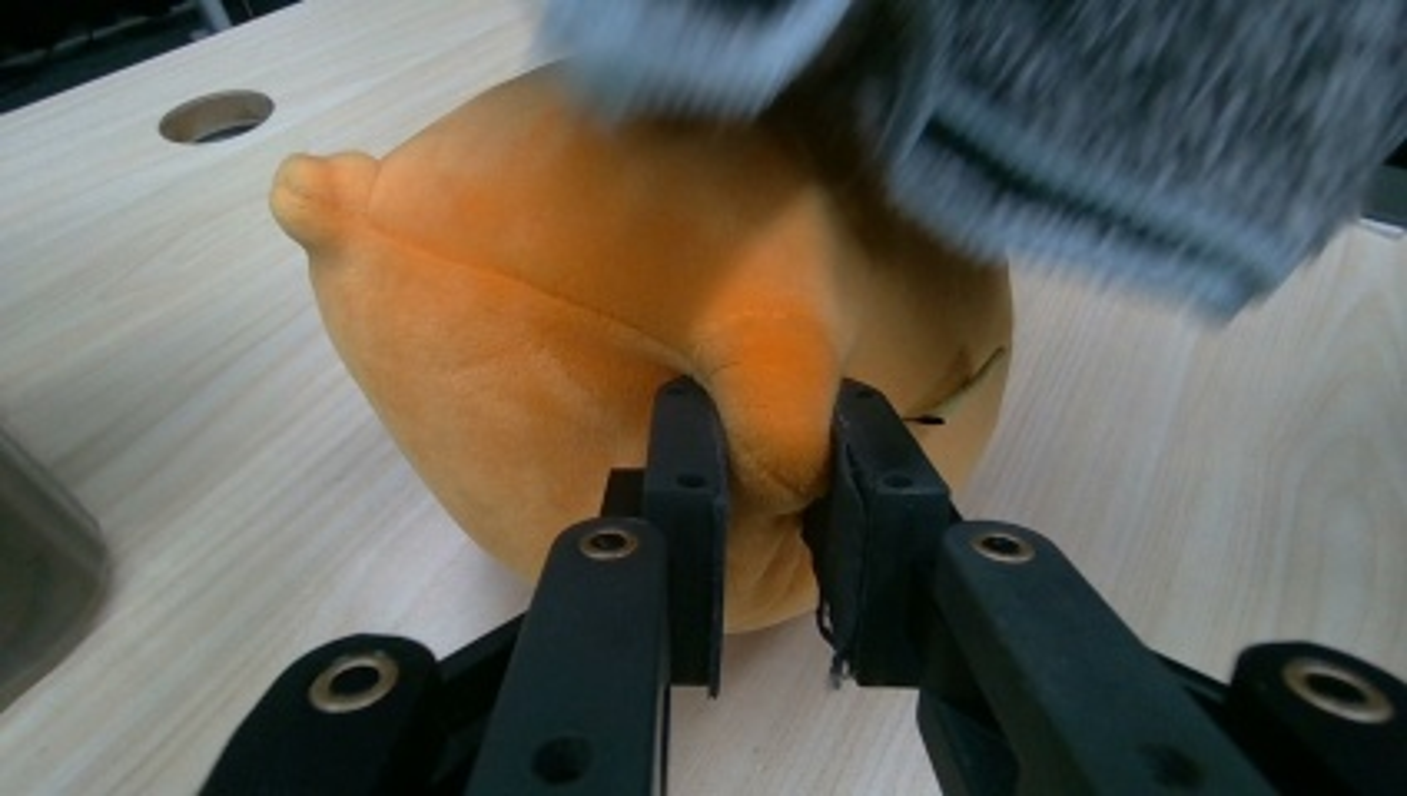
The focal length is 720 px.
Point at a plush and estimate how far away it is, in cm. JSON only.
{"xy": [565, 257], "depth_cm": 11.1}
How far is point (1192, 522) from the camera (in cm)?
19.8
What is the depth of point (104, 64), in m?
1.754
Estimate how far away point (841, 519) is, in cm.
8.5
